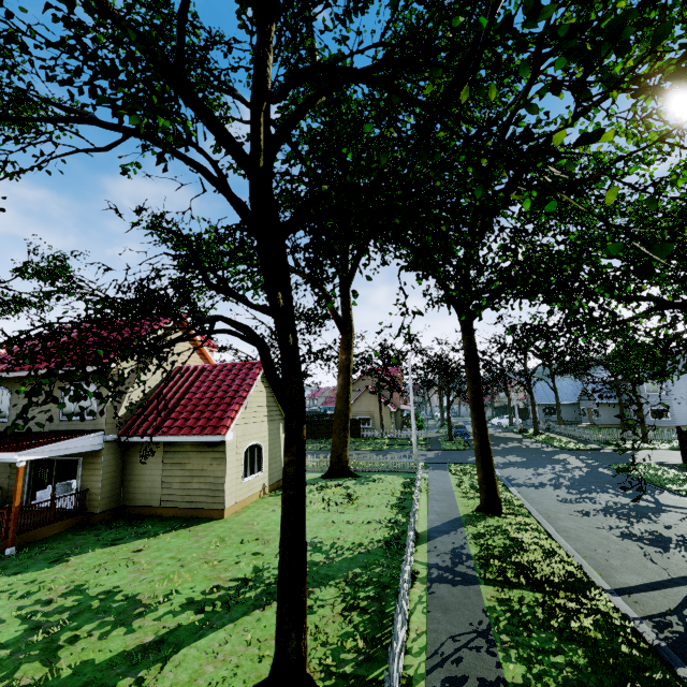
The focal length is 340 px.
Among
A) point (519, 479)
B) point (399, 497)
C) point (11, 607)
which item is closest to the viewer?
point (11, 607)

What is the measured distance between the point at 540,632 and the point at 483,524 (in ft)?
19.9

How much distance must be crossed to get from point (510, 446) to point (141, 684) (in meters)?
33.8

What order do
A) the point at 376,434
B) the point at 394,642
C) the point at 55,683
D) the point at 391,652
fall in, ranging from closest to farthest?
the point at 391,652 < the point at 394,642 < the point at 55,683 < the point at 376,434

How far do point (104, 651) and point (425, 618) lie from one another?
624 cm

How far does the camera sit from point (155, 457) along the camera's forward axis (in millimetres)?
14867

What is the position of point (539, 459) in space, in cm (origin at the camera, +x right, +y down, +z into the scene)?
(1441, 857, 2527)

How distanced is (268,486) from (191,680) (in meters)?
12.2

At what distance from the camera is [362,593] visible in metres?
8.12

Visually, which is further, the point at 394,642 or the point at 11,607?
the point at 11,607

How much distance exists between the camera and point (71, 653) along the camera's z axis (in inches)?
249

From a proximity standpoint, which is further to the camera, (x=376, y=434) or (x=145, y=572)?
(x=376, y=434)

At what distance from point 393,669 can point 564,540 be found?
9.20 meters

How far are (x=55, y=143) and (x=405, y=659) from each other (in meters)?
11.0

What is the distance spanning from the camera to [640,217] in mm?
11852

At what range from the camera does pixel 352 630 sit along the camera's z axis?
6.80 metres

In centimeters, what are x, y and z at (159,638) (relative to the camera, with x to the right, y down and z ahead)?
(-361, 577, 673)

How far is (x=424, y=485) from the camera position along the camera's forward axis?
60.4 ft

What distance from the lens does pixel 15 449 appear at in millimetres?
11727

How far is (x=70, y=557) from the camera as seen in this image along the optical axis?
10414mm

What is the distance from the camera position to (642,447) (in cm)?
2858

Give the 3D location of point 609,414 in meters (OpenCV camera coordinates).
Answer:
(34.78, 9.35, 44.97)

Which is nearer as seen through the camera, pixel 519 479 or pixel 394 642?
pixel 394 642
